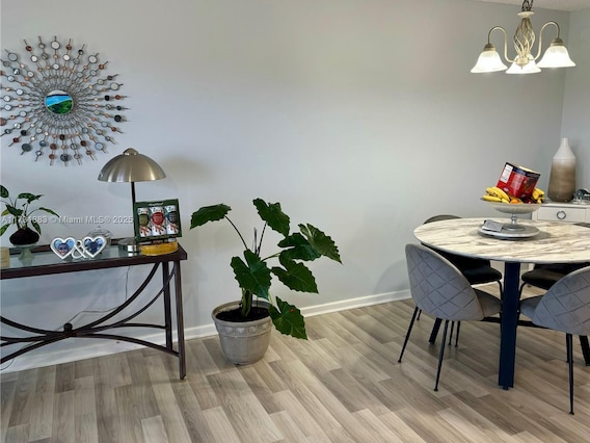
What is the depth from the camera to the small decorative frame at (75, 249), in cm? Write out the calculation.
Opposite edges: (50, 247), (106, 244)
True size parallel to the image plane ~ 28.7 cm
Apparent size = sqrt((106 - 50)**2 + (247 - 244)**2) = 56 px
Focal length ~ 500 px
Distance = focal length * true size / apparent size = 500 * 28.7 / 56 = 256.2 cm
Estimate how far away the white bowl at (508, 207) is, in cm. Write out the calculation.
Opposite edges: (484, 202), (540, 204)
True size parallel to the image plane ~ 30.5 cm
Apparent size = sqrt((540 - 484)**2 + (204 - 202)**2) = 56 px
Distance = focal length * true size / apparent size = 500 * 30.5 / 56 = 272.3 cm
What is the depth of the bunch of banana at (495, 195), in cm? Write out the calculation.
Opposite edges: (481, 197), (510, 200)
True size parallel to the image plane ~ 15.8 cm
Apparent size = sqrt((510 - 481)**2 + (200 - 197)**2) = 29 px
Distance = focal length * true size / apparent size = 500 * 15.8 / 29 = 272.4 cm
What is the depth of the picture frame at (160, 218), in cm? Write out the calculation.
Opposite edges: (134, 221), (180, 217)
True size parallel to the image plane ~ 25.2 cm
Apparent size = sqrt((180 - 134)**2 + (221 - 217)**2) = 46 px
Distance = focal length * true size / apparent size = 500 * 25.2 / 46 = 273.9 cm
